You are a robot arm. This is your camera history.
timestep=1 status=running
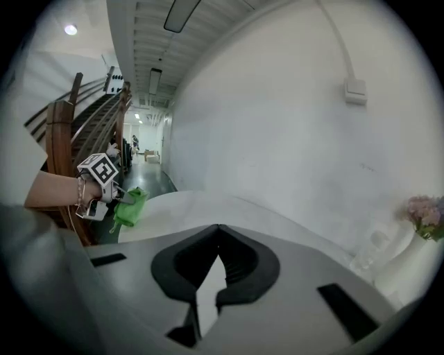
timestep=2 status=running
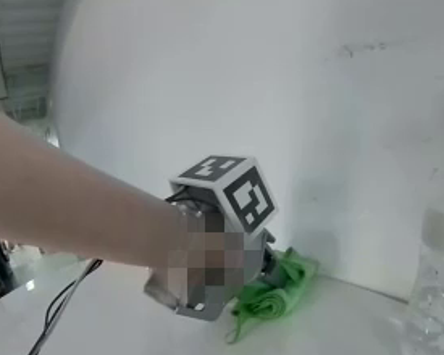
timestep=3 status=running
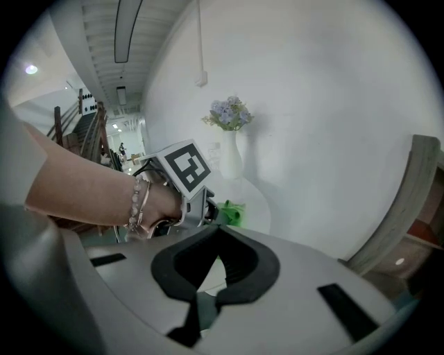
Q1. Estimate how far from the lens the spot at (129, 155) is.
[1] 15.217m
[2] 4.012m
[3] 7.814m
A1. 2

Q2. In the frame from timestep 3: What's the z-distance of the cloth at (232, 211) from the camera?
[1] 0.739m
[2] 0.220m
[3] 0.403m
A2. 2

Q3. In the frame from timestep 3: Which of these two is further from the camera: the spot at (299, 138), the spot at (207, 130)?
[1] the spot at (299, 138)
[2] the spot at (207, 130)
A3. 2

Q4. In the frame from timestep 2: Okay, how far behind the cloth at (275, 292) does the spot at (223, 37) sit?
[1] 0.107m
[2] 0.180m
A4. 2

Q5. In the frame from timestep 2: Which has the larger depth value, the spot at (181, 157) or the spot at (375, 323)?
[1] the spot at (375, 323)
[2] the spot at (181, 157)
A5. 2

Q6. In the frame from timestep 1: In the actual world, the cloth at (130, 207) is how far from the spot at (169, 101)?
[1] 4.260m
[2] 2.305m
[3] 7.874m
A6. 1

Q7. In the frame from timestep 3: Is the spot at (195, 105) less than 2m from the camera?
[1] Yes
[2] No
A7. 1

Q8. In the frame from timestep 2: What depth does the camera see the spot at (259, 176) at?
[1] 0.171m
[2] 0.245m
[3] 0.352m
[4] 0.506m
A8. 2

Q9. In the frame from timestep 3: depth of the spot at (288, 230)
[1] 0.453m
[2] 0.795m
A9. 1

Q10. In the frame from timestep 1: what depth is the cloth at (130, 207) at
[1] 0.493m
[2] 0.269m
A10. 2

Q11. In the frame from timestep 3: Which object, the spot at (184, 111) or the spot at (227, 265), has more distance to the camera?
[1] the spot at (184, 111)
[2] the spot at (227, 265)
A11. 1

